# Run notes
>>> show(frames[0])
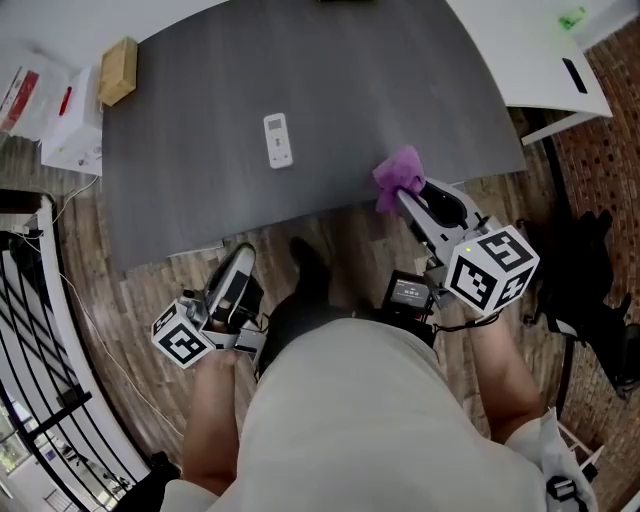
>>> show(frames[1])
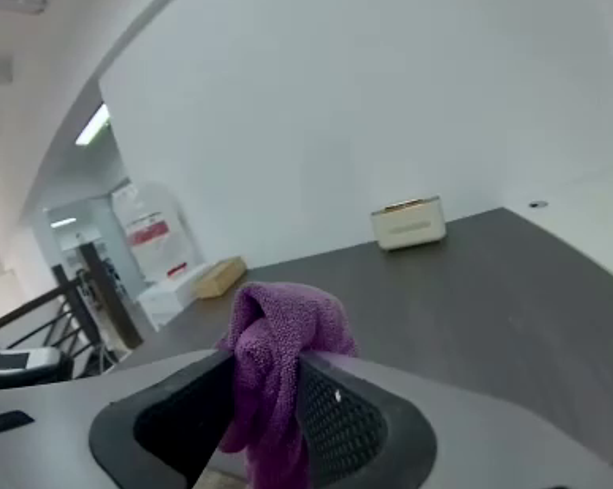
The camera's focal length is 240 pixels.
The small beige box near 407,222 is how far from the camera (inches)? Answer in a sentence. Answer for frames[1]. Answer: The small beige box near 407,222 is at a depth of 25.8 inches.
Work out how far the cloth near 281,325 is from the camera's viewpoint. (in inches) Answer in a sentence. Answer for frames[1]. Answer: Relative to the camera, the cloth near 281,325 sits at a depth of 4.1 inches.
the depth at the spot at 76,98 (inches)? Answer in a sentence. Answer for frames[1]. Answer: Along the camera's viewing axis, the spot at 76,98 is 32.3 inches out.
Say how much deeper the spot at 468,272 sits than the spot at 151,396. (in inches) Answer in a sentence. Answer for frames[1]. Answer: Taking the spot at 151,396 as the reference, the spot at 468,272 is farther away by 17.1 inches.
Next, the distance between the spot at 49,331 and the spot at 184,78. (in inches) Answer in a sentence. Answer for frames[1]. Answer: A straight line from the spot at 49,331 to the spot at 184,78 would be 102.7 inches long.
